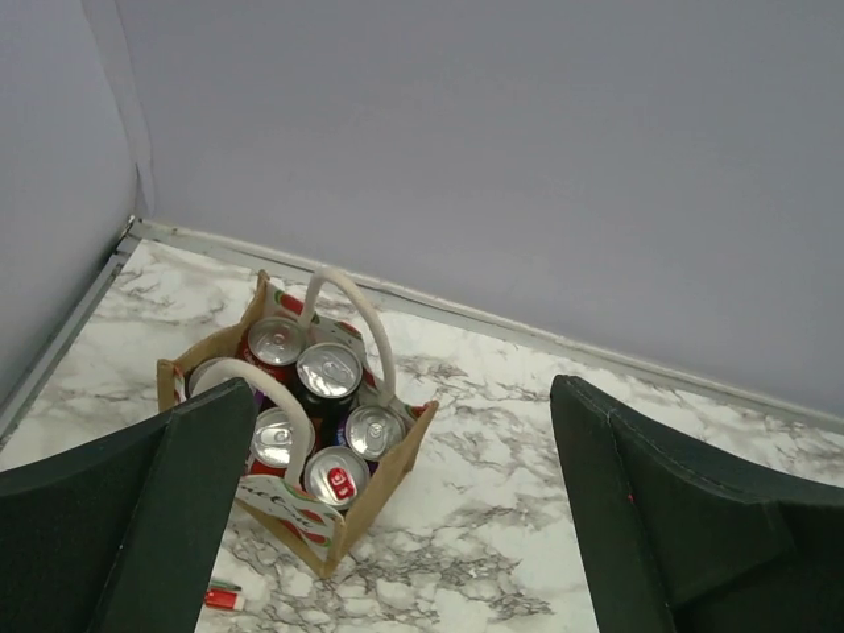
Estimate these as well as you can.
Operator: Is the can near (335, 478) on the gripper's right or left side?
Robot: left
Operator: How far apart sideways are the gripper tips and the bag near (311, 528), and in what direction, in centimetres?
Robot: left: 8.8 cm
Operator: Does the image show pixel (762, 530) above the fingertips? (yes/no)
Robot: no
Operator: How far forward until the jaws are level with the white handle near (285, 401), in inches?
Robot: about 3.1 in
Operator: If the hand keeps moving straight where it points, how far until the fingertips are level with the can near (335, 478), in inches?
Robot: about 3.3 in
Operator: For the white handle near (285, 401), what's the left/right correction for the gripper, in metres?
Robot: left: 0.075 m
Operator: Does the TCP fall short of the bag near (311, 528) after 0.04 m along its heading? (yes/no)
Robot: yes
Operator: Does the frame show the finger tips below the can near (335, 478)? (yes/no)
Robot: no
